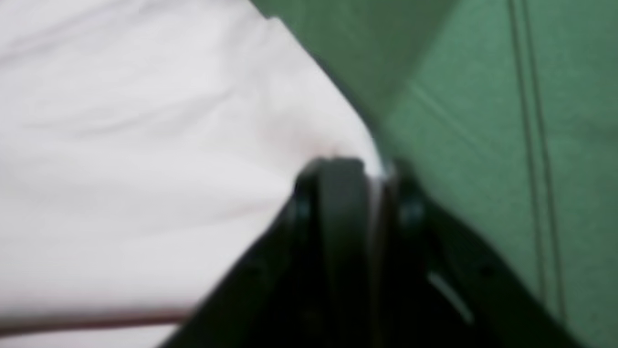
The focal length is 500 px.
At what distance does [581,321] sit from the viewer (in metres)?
0.14

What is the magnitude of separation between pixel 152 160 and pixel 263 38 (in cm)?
6.2

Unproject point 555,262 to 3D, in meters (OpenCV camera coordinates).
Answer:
(0.081, 0.029, 0.153)

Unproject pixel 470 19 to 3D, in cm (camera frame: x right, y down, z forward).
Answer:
(6.8, -6.4, 21.1)

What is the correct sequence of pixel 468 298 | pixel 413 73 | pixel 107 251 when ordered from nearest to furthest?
pixel 468 298
pixel 107 251
pixel 413 73

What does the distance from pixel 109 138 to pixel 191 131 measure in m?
0.03

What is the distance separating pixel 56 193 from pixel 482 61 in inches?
6.34

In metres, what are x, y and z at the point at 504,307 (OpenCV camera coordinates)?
(0.030, 0.020, 0.071)

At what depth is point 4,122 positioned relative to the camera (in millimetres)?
195

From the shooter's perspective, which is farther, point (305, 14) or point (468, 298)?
point (305, 14)

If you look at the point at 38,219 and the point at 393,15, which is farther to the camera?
the point at 393,15

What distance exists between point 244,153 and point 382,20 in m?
0.09

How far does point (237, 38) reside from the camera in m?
0.20

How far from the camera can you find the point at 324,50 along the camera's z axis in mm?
211

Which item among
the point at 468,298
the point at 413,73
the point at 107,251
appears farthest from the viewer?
the point at 413,73

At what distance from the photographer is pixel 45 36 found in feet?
0.70

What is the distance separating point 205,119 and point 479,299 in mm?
131

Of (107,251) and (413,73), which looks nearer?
(107,251)

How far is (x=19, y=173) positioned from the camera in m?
0.18

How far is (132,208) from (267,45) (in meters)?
0.08

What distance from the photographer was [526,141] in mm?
178

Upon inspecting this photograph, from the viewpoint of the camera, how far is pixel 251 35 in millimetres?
202

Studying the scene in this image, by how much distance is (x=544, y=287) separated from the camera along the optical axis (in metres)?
0.15
